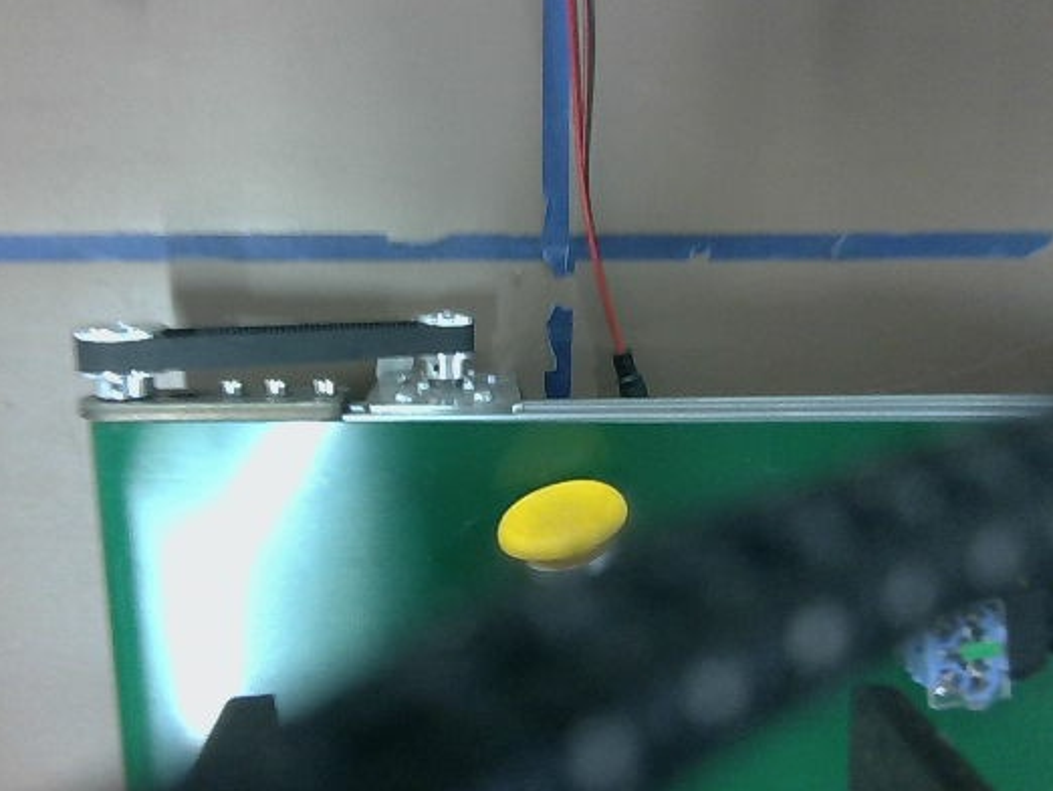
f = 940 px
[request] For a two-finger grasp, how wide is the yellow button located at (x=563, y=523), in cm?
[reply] Around 2.6 centimeters across.
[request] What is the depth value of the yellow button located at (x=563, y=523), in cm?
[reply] Estimated at 28.9 centimeters.
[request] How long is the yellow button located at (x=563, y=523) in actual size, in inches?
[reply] About 1.5 inches, I think.
